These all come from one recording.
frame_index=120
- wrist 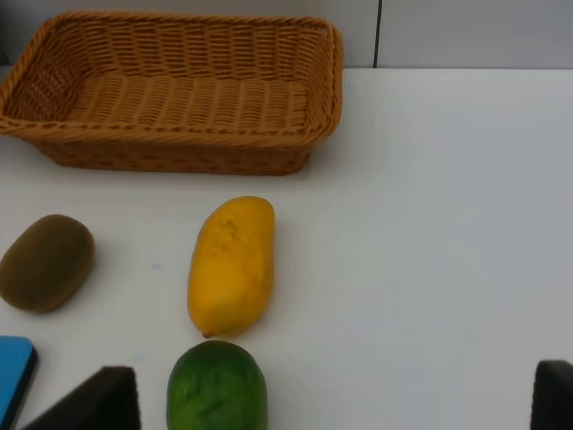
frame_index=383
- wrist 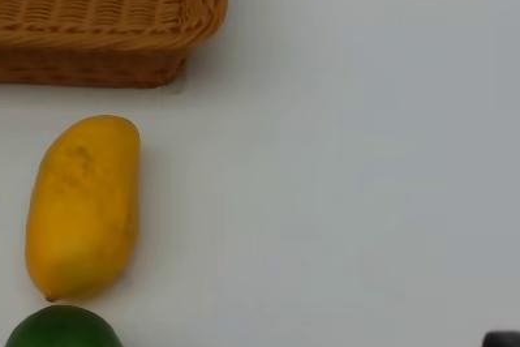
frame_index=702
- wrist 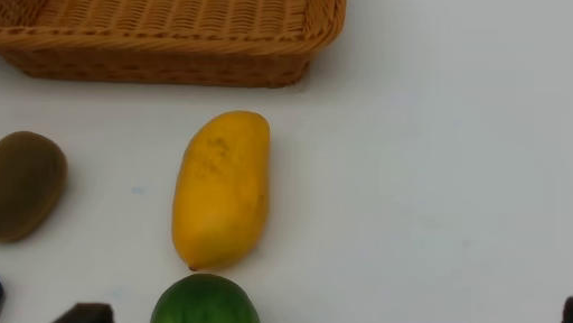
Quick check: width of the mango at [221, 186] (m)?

0.058 metres.

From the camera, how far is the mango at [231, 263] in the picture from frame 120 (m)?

0.407 metres.

